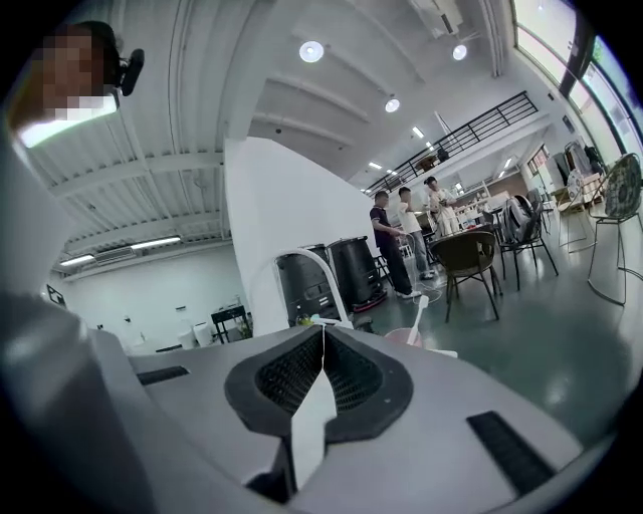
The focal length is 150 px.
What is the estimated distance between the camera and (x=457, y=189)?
3.649m

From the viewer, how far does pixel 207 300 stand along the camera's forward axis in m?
3.415

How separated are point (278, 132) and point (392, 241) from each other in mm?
5070

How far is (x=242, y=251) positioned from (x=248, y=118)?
1318 mm

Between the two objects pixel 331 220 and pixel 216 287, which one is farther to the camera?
pixel 216 287

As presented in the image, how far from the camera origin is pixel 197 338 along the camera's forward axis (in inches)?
111.89

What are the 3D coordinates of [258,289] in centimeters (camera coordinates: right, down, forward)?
(-52.2, 30.3, 115.1)

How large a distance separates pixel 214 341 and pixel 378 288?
4183 millimetres

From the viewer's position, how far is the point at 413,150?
4.477m

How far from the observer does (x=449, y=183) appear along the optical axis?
3826 millimetres

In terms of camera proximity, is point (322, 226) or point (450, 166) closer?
point (322, 226)

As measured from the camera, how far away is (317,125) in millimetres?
4350

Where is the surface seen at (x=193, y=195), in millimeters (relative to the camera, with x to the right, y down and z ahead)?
(-2295, -1007, 2098)

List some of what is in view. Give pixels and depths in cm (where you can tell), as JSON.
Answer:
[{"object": "toothbrush", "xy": [423, 301]}, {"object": "arched white faucet", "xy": [332, 283], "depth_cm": 38.3}]

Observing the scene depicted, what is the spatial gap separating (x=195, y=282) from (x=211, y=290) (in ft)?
1.679

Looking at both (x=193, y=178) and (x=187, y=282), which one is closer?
(x=193, y=178)

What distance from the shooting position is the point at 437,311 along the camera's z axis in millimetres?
1170

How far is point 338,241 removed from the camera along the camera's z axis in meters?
2.120
